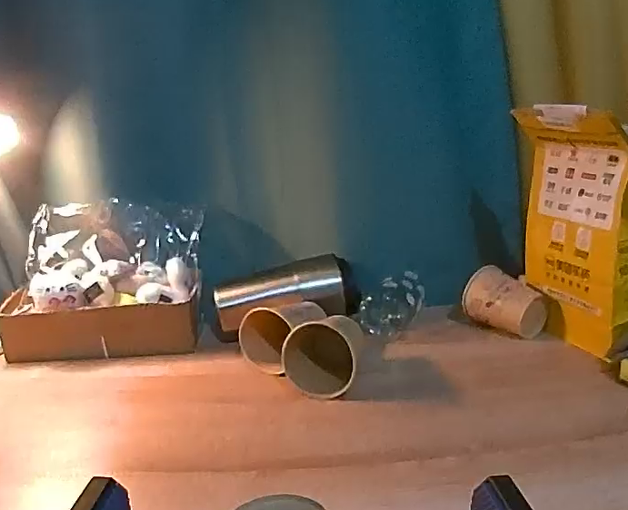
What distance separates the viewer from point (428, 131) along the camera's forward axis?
2.274 ft

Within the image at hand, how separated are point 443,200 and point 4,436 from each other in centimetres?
58.2

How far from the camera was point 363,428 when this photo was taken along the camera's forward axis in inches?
17.88

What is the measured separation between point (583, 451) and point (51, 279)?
0.586 meters

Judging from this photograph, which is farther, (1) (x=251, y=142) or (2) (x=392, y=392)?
(1) (x=251, y=142)

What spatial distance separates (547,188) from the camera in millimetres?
595

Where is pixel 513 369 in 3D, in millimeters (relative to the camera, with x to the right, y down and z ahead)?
(203, 112, 534)

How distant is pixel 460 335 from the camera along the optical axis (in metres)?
0.633

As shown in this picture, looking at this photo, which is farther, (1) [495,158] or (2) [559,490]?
(1) [495,158]

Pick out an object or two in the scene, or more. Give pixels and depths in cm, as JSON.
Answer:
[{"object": "yellow paper bag", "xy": [585, 229], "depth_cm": 53.4}, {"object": "steel tumbler", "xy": [275, 288], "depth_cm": 65.3}]

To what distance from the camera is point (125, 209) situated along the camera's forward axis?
0.688 m

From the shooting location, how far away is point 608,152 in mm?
510

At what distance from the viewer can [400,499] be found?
1.178 ft

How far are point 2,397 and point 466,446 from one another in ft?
1.588

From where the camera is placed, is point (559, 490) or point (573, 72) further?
point (573, 72)

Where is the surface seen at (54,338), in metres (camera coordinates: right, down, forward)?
(-0.312, 0.094, 0.614)

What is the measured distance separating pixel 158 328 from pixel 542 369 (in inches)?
16.69

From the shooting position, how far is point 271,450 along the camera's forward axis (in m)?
0.431
